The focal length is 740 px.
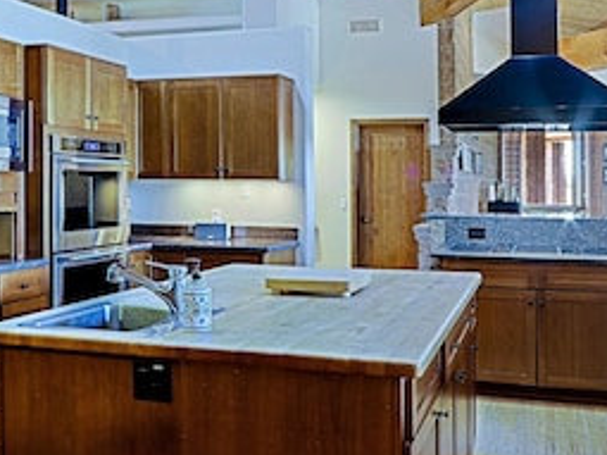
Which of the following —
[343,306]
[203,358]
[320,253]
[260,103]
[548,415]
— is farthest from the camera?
[320,253]

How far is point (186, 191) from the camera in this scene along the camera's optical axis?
272 inches

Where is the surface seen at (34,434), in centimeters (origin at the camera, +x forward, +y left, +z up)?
(228, 77, -59)

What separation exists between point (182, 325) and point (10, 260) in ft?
8.80

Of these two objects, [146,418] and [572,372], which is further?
[572,372]

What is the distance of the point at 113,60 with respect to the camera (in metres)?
5.58

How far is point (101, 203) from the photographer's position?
211 inches

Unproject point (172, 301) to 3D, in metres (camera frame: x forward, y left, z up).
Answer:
(2.37, 0.40, -0.22)

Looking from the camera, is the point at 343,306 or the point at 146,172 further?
the point at 146,172

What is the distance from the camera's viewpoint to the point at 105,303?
2.79m

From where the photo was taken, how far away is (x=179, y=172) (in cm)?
649

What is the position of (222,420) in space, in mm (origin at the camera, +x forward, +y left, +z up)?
(2048, 210, -509)

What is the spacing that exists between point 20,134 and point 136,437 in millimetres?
3065

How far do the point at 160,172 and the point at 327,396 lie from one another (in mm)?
4877

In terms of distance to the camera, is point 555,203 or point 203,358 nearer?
point 203,358

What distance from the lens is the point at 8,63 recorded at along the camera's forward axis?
4611 mm

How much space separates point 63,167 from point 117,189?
671mm

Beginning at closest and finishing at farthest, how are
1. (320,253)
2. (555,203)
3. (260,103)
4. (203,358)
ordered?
(203,358) < (260,103) < (320,253) < (555,203)

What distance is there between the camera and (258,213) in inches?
264

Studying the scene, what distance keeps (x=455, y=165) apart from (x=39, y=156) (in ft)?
13.6

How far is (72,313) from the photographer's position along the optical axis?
2613 mm

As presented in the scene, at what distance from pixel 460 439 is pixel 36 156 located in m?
3.22

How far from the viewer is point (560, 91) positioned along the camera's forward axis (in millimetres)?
3360
